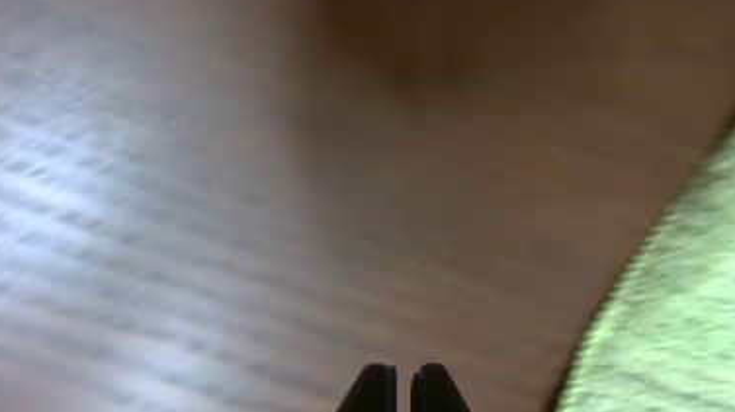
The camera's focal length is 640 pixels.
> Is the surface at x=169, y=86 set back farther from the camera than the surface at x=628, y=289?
no
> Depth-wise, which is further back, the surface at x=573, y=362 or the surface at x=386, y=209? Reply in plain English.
It's the surface at x=573, y=362.
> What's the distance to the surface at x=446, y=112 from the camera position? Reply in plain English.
Maybe 13.7 cm.
